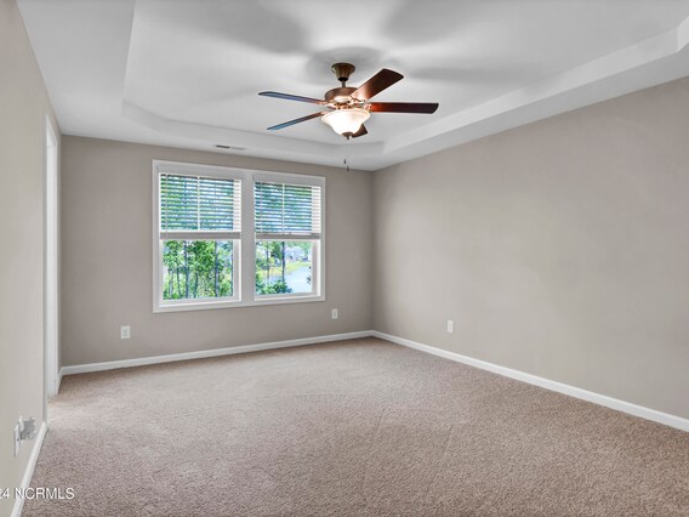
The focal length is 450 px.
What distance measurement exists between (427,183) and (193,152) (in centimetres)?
267

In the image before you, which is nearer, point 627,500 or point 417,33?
point 627,500

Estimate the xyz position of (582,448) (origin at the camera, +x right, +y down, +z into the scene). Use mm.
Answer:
(1454, 1157, 2715)

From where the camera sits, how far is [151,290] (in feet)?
15.8

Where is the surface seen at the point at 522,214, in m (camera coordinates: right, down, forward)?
(1.64, -0.41, 4.12)

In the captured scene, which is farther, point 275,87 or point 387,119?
point 387,119

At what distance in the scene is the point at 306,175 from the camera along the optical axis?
574cm

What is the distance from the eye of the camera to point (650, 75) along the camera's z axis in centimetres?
295

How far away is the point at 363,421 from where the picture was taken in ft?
10.4

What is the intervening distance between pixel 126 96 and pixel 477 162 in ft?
10.8

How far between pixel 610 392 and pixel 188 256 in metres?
4.27

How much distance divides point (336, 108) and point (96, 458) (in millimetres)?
2694

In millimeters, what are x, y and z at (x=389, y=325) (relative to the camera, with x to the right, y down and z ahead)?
(603, 888, 5933)

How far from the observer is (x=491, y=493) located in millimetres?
2227

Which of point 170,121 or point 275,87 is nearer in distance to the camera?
point 275,87

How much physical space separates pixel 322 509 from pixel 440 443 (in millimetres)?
997

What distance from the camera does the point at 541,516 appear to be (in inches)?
79.9

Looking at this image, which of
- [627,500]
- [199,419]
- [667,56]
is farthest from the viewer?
[199,419]

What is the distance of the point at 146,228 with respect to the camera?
4770 millimetres

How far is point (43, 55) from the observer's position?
2654 mm

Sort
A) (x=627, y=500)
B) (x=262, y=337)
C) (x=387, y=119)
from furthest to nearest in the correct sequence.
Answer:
(x=262, y=337) > (x=387, y=119) > (x=627, y=500)

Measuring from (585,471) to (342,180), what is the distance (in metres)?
4.41

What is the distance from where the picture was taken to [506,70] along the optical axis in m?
3.22
